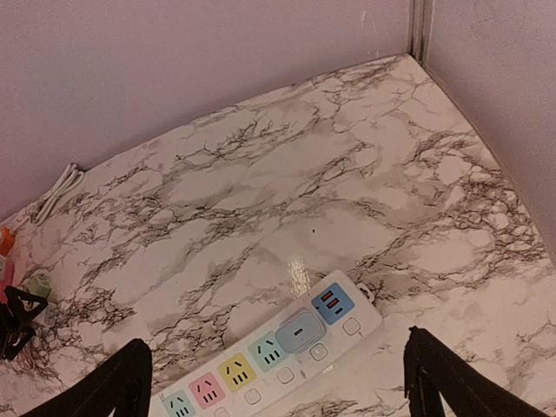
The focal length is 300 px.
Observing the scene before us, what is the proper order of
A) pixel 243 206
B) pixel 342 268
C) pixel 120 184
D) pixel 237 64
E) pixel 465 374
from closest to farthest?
pixel 465 374, pixel 342 268, pixel 243 206, pixel 237 64, pixel 120 184

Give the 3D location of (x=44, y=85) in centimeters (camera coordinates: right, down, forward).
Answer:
(-38.7, -20.7, 38.3)

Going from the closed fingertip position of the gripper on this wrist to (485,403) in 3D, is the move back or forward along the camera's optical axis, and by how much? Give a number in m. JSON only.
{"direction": "back", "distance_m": 0.046}

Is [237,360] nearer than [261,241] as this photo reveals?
Yes

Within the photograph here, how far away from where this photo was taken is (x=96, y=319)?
1.259ft

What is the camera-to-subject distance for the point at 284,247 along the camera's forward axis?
1.213ft

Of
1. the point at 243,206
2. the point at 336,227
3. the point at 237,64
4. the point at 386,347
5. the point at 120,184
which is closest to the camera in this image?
the point at 386,347

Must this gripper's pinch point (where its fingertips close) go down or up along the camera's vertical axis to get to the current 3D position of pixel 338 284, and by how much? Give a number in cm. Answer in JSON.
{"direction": "down", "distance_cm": 3.0}

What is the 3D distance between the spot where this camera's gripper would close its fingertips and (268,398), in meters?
0.221

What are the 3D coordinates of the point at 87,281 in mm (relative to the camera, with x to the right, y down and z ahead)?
(-302, 123, 421)

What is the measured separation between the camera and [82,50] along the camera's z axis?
364mm

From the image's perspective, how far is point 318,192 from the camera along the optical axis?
1.291 feet

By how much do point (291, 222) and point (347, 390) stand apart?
0.703ft

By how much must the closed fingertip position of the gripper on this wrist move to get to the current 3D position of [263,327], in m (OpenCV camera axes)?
(-0.009, 0.076, 0.205)

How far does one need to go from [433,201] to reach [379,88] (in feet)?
0.731

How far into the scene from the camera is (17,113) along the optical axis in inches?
15.76

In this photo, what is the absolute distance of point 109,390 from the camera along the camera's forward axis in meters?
0.066

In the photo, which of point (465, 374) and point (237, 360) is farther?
point (237, 360)

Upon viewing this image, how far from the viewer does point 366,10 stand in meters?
0.418

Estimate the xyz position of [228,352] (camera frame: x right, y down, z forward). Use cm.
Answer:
(-4.5, 15.6, 29.4)

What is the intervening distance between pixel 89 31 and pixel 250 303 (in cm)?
45.4

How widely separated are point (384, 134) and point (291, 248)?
215 mm

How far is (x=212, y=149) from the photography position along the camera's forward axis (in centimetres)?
47.7

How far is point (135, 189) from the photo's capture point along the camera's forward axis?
0.483m

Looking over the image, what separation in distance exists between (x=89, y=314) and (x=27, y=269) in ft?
0.791

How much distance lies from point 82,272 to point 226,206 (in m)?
0.278
